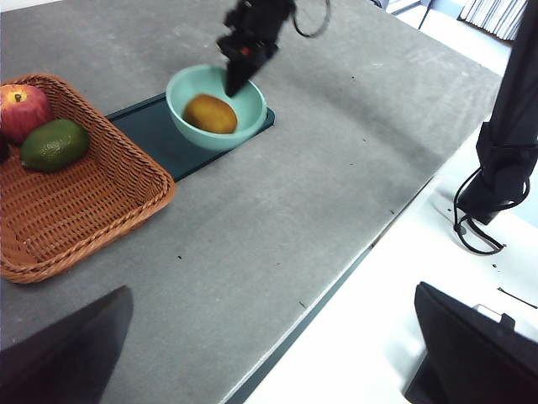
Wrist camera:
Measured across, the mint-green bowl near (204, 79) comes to 140 millimeters.
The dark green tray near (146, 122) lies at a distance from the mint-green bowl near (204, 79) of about 114 millimeters.
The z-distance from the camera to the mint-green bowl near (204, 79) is 587 millimeters.
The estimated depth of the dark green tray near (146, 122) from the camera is 601 millimeters.
